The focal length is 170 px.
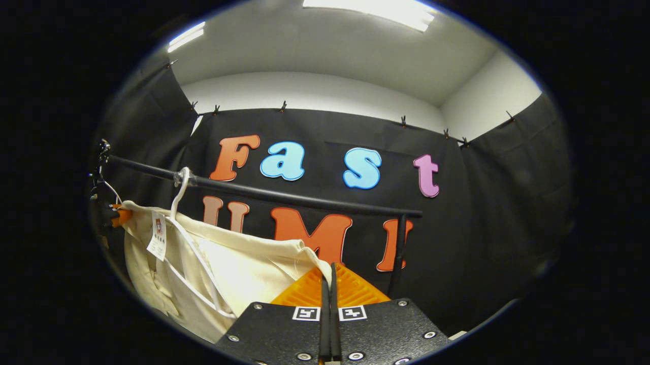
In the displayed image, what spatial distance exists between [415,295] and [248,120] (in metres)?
1.67

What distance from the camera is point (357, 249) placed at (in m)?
0.71

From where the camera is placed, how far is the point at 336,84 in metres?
1.60

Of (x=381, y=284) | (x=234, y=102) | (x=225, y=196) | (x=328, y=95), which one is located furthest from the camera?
(x=328, y=95)

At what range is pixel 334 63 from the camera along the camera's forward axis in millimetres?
1469

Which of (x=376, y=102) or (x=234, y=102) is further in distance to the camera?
(x=376, y=102)

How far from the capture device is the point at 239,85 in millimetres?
1314

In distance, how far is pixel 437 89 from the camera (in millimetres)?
1541

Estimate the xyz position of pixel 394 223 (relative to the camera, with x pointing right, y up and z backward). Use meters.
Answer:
(0.347, -0.213, -0.755)

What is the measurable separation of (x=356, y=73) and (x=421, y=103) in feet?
3.42

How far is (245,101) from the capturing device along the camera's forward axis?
1241 mm

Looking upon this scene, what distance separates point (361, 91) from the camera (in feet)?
5.32

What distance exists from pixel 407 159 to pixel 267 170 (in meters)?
0.82

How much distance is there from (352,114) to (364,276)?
113.1cm

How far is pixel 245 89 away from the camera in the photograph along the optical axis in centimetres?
130.1

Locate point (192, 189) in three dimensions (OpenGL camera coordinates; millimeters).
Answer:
(-885, -26, -805)

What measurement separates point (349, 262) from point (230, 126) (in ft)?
4.01

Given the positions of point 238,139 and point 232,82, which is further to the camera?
point 232,82

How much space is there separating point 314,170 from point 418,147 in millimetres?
719

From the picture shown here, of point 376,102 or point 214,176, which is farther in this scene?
point 376,102

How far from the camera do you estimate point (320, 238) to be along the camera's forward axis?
0.72m

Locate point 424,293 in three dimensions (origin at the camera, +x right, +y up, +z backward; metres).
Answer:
(0.586, -0.730, -0.628)

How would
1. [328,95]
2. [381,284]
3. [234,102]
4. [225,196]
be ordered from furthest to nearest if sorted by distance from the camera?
1. [328,95]
2. [234,102]
3. [225,196]
4. [381,284]
